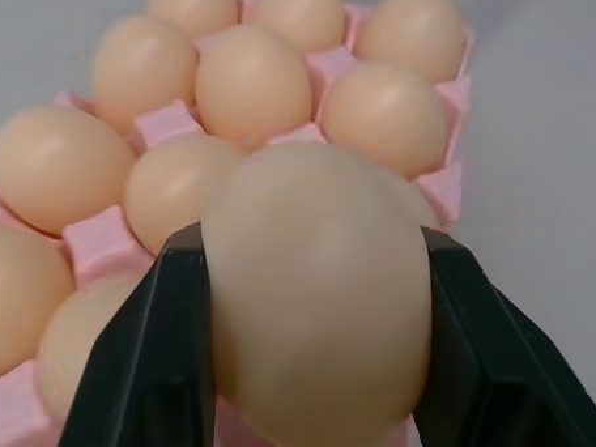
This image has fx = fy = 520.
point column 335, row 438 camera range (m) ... 0.076
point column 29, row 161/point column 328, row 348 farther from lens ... point column 29, row 161
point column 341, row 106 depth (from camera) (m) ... 0.156
